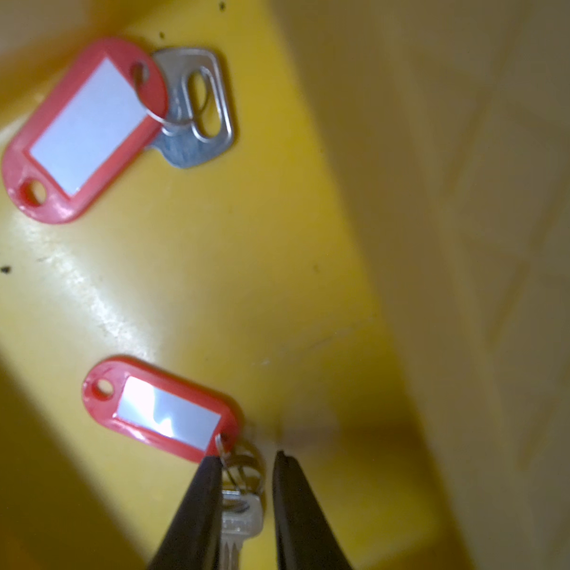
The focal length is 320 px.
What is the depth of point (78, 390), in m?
0.10
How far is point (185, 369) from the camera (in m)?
0.10
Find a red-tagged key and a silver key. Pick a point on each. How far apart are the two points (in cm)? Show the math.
Red-tagged key: at (90, 127), depth ≈ 7.9 cm
Silver key: at (242, 509), depth ≈ 10.4 cm
Gap in the image plane ≈ 11.1 cm
Depth gap = 10.4 − 7.9 = 2.5 cm
Straight-line distance = √(gap in the image plane² + depth gap²) = √(11.1² + 2.5²) = 11.4 cm
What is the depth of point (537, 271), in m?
0.10
